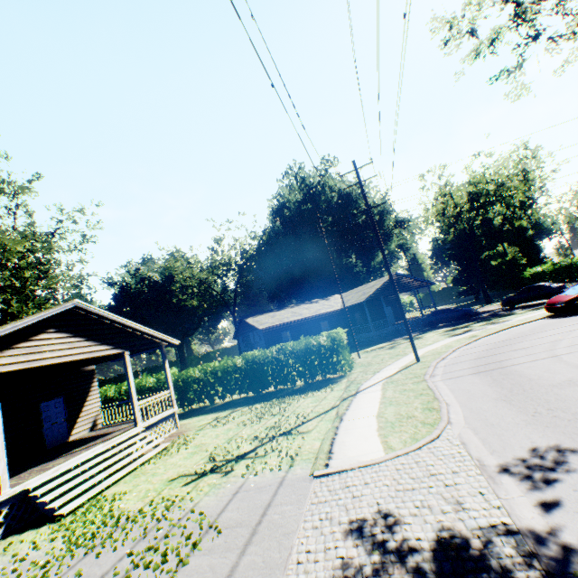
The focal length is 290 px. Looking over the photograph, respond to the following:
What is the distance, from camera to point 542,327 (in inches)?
627

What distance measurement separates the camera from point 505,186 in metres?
33.4

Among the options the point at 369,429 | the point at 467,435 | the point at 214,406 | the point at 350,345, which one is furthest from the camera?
the point at 350,345

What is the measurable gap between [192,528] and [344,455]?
366 centimetres

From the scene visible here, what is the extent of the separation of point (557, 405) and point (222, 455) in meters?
9.47

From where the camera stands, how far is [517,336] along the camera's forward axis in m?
15.4

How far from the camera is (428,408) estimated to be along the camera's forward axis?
8.63 metres

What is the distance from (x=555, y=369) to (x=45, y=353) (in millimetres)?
17171

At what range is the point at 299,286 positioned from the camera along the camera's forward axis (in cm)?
4631

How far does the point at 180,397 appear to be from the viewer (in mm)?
20172

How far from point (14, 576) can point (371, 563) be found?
743 cm

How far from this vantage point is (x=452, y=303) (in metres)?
63.7

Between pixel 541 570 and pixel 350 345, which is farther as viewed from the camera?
pixel 350 345

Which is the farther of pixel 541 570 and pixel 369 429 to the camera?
pixel 369 429

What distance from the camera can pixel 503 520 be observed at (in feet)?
13.4

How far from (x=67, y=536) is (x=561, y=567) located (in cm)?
974

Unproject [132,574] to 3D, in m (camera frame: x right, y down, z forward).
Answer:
(-2.76, 5.03, 5.09)

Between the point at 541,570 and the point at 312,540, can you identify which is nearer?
the point at 541,570

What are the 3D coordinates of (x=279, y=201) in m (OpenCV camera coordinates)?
(-1.99, -18.25, 60.53)

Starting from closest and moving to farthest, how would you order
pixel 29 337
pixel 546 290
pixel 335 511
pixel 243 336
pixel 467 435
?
pixel 335 511 < pixel 467 435 < pixel 29 337 < pixel 546 290 < pixel 243 336

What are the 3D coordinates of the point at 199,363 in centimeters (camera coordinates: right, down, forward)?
(-2441, 2024, 7850)

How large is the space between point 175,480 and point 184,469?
0.75 metres

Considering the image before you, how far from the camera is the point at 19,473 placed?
34.4 ft
